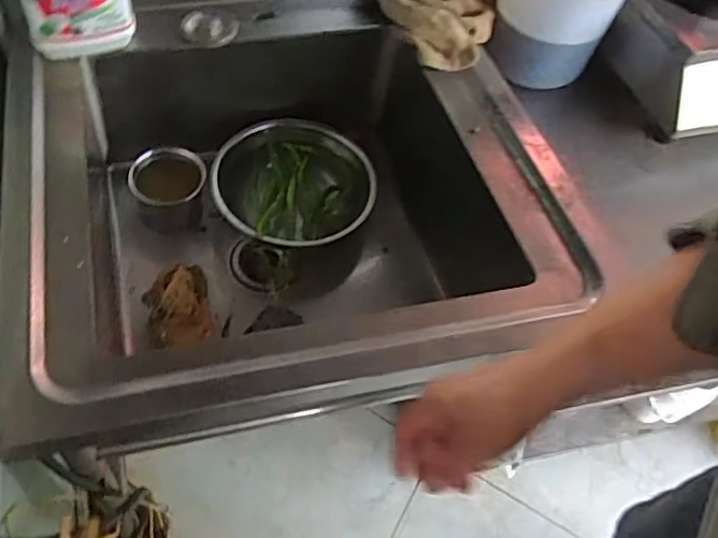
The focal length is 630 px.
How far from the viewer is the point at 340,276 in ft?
3.532

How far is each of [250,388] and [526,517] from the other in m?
0.955

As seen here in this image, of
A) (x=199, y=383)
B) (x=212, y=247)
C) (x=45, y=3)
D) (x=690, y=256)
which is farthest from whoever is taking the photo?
(x=212, y=247)

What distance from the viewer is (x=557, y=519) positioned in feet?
4.582

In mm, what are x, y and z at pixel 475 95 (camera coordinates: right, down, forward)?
(165, -256, 949)

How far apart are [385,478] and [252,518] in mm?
297

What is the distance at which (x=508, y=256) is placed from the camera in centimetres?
100.9

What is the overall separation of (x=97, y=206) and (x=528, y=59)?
2.469 ft

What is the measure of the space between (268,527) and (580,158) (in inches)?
37.84

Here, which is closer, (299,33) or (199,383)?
(199,383)

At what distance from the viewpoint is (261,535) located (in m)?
1.358

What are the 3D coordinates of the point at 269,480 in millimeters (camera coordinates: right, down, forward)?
(-200, 456, 1381)

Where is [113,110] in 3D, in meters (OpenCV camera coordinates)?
(-0.416, -0.269, 1.014)

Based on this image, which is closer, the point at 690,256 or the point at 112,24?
the point at 690,256

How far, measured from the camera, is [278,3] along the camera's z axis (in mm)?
996

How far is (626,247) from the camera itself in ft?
3.293

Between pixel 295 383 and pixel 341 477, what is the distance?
83.0 centimetres

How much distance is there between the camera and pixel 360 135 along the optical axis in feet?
3.642

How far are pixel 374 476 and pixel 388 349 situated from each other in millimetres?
814

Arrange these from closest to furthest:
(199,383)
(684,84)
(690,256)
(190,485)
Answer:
(690,256)
(199,383)
(684,84)
(190,485)

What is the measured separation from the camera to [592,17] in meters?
0.968

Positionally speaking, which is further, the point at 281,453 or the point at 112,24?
the point at 281,453

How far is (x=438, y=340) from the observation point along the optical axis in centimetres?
69.0
